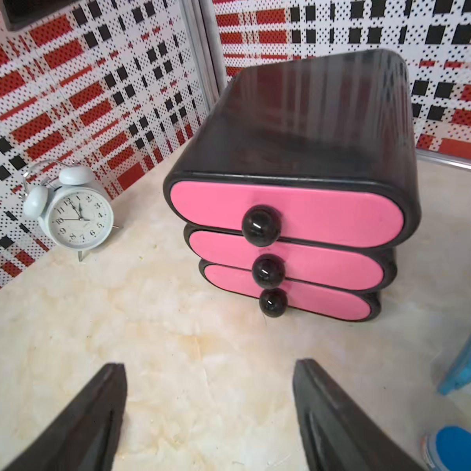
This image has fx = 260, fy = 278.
Query: Determine how far the end effector tips are from the glossy top knob.
[A] 0.024 metres
[B] 0.071 metres
[C] 0.122 metres
[D] 0.042 metres
Result: C
Query: Tell me which way, left or right, the TCP should go for the alarm clock.
[A] left
[B] right
Result: A
